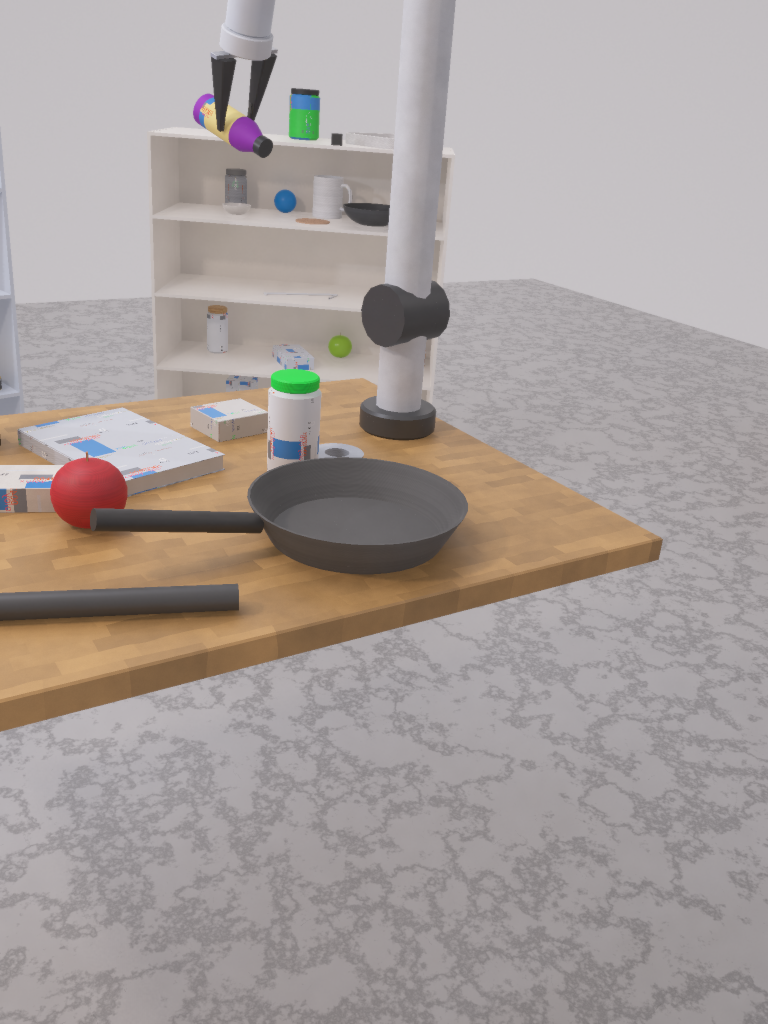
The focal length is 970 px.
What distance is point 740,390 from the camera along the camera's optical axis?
4680 mm

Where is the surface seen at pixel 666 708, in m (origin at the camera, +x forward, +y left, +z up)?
(2.170, -0.635, -0.442)

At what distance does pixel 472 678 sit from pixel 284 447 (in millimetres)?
1202

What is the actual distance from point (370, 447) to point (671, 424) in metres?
3.056

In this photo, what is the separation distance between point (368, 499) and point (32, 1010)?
0.898 metres

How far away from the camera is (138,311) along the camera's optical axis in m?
5.320

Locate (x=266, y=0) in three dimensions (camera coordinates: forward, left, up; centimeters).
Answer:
(135.9, 16.5, 72.0)

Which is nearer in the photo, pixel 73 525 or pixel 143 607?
pixel 143 607

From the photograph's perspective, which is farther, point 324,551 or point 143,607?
point 324,551

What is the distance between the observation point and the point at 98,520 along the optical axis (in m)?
0.898

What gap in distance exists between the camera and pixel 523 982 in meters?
1.474

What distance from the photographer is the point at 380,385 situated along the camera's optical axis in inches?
53.79

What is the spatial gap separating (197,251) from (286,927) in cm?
212.1

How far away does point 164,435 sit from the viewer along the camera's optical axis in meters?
1.254

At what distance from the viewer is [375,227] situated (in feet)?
8.983

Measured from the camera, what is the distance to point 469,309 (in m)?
5.975

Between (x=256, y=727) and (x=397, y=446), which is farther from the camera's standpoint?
(x=256, y=727)
